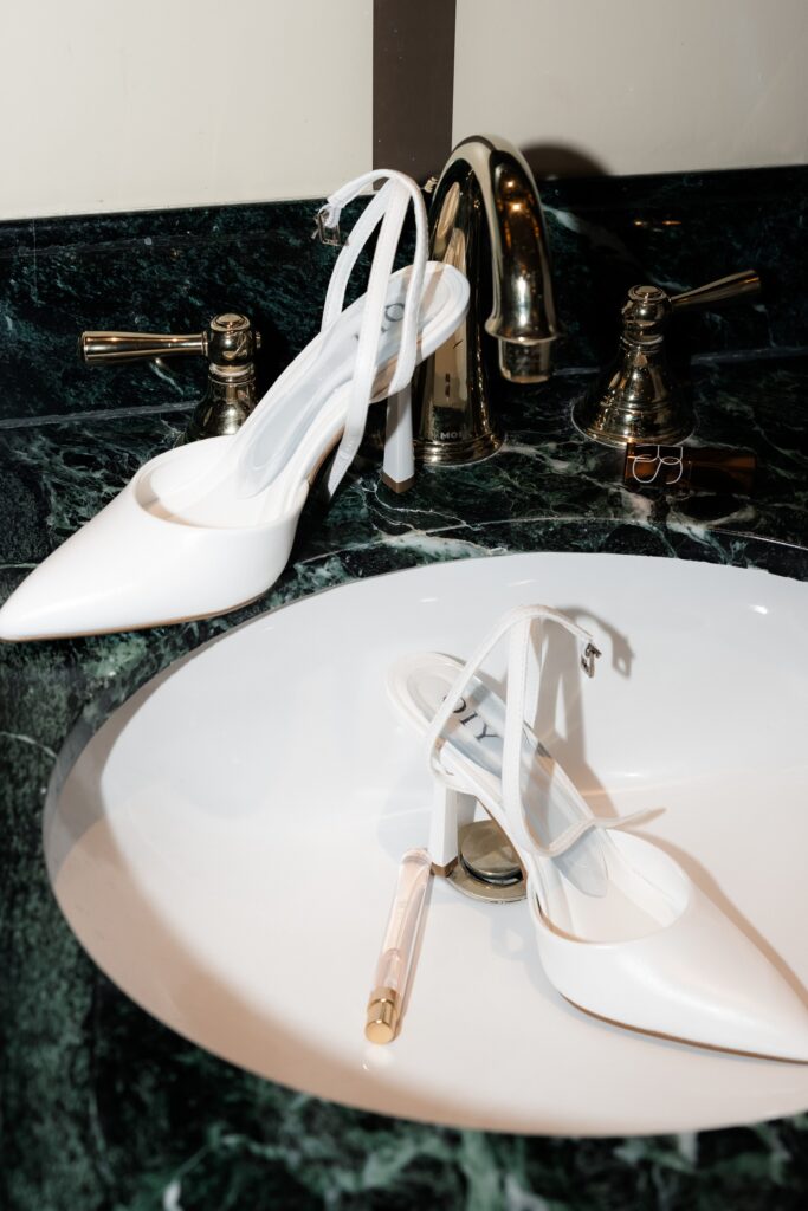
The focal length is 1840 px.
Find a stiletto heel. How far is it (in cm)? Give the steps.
Pixel: (399, 444)
Edges: (398, 492), (402, 388)
Size in the image = sqrt((402 - 398)**2 + (492 - 388)**2) = 104 px
True size ~ 5.2 cm
Depth = focal length * true size / size in the image = 1840 * 5.2 / 104 = 92.0 cm
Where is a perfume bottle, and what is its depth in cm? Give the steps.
Pixel: (399, 946)
Edges: (376, 1041), (420, 849)
Size in the image = sqrt((420 - 376)**2 + (1041 - 849)**2) = 197 px
True size ~ 8.6 cm
Depth = focal length * true size / size in the image = 1840 * 8.6 / 197 = 80.3 cm
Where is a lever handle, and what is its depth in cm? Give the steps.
Pixel: (136, 347)
Edges: (79, 349), (206, 343)
Size in the image = sqrt((206 - 79)**2 + (349 - 343)**2) = 127 px
True size ~ 6.2 cm
Depth = focal length * true size / size in the image = 1840 * 6.2 / 127 = 89.8 cm
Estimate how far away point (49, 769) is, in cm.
77.3
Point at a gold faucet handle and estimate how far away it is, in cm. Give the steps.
Pixel: (212, 345)
Edges: (82, 334), (253, 384)
Size in the image = sqrt((253 - 82)**2 + (384 - 334)**2) = 178 px
True size ~ 8.8 cm
Depth = focal length * true size / size in the image = 1840 * 8.8 / 178 = 91.0 cm
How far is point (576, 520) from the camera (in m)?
0.91
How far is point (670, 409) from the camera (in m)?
0.96
